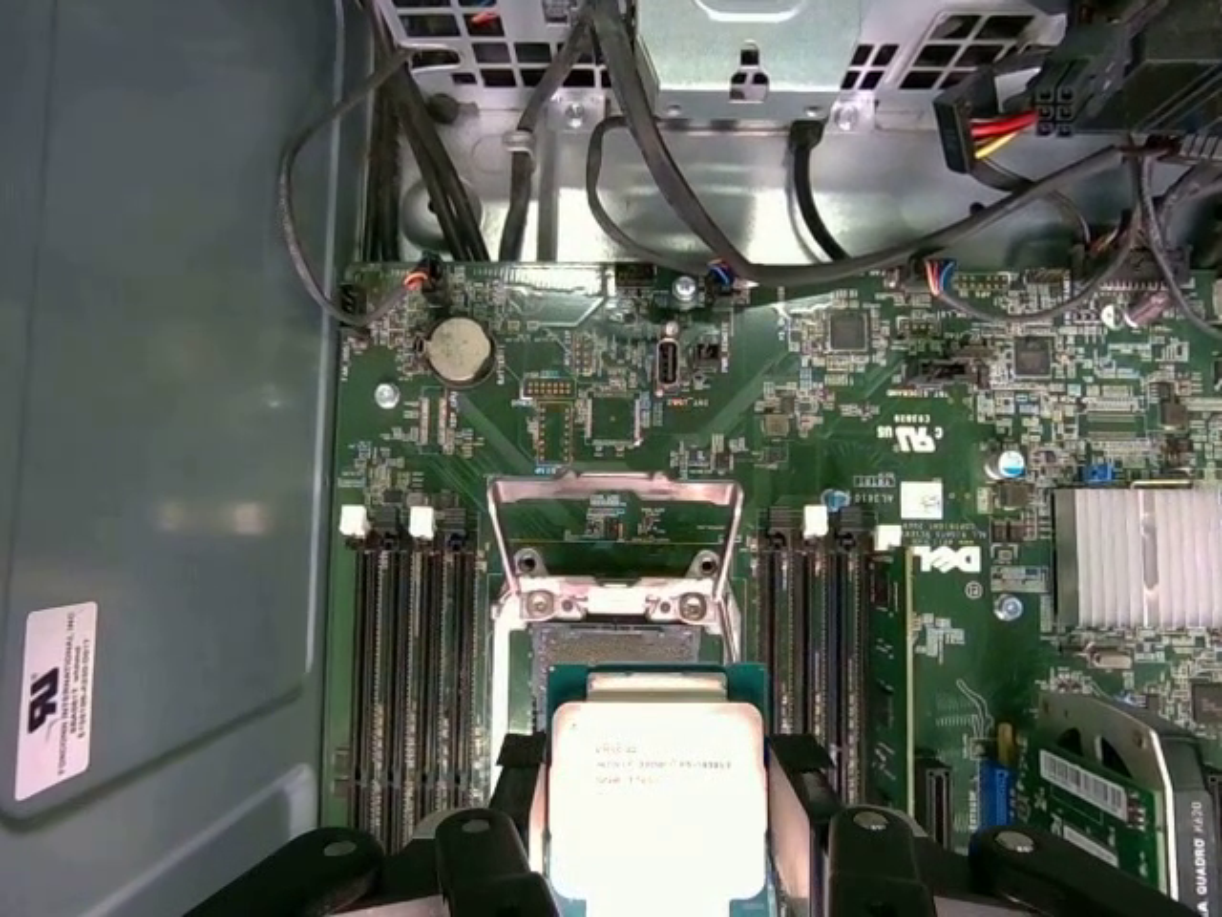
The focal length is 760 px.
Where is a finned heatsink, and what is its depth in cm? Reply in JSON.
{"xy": [1138, 553], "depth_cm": 21.9}
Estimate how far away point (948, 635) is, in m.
0.231
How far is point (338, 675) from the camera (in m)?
0.232
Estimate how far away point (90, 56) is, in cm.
12.6
